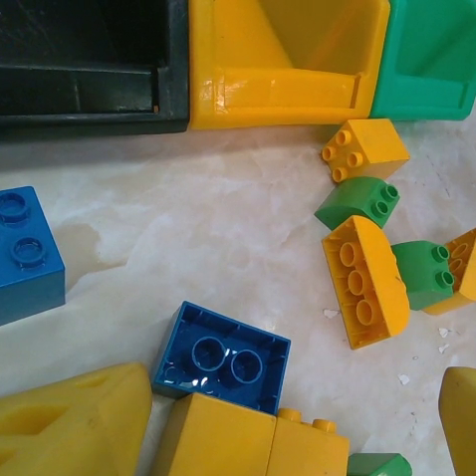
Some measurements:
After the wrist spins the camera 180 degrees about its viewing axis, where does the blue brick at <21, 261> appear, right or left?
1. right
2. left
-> 1
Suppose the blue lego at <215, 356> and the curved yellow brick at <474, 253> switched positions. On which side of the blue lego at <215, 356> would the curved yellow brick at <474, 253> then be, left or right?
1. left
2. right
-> 1
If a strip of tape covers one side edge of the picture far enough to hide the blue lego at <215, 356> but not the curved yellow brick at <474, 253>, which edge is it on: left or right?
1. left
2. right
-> 1
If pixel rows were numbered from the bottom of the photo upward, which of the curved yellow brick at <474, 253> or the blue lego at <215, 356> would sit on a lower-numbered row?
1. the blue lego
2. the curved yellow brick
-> 1
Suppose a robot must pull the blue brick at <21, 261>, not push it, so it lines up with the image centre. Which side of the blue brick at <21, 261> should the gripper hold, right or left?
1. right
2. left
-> 1
